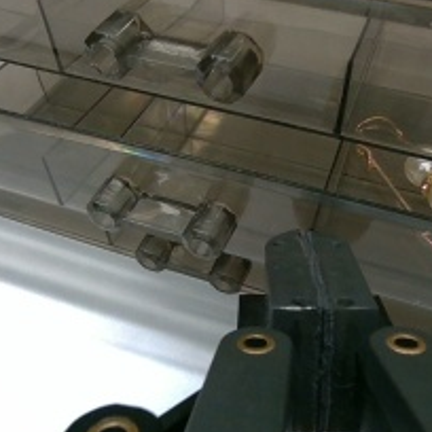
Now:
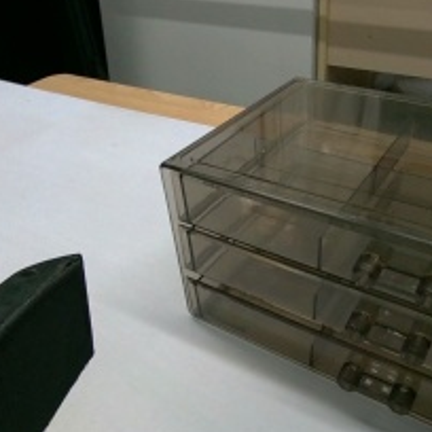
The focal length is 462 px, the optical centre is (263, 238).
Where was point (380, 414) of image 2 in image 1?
[210, 296]
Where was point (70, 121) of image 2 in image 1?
out of view
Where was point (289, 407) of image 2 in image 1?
[78, 306]
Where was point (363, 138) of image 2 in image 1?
out of view
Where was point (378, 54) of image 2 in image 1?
out of view
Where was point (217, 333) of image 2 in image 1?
out of view
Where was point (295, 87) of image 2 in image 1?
out of view
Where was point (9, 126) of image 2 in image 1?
out of view
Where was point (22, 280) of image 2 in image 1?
on the gripper
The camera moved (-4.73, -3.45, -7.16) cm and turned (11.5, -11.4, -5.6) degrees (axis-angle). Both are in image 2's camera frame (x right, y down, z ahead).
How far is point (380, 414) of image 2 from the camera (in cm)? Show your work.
Match in image 1: (210, 296)
Lens distortion: small
Corrected for the turn = (210, 296) rotated by (-11.5, 11.4, 5.6) degrees = (292, 392)
Disparity in x = 292 - 380 = -88 px
Pixels from centre = 292 - 263 = 29 px
Depth = (focal length · move right - pixels from centre · move ahead) / disparity = (462 · (-4.73) - 29 · (-7.16)) / (-88) = (-2185.26 - (-207.64)) / (-88) = -1977.62 / (-88) = 22.5 cm
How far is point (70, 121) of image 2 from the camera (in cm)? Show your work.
Match in image 1: out of view, so can't triangulate
Depth by eye ≈ 50.6 cm
